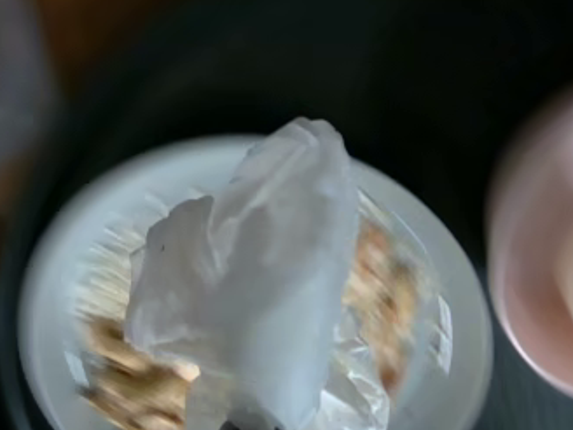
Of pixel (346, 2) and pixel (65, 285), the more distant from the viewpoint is pixel (65, 285).
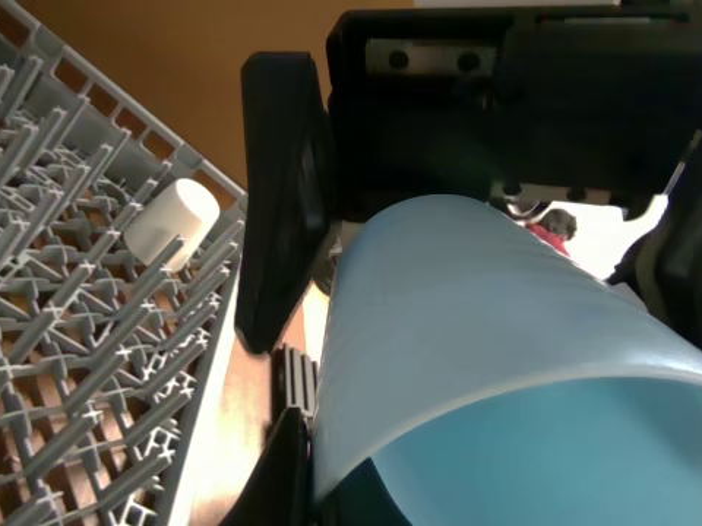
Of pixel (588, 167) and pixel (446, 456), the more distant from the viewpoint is pixel (588, 167).
